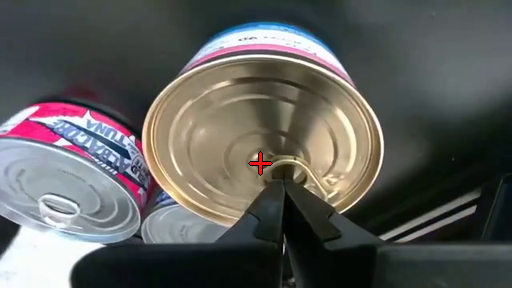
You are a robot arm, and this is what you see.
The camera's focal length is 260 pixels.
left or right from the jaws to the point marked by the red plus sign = Left.
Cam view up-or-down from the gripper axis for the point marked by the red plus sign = Up.
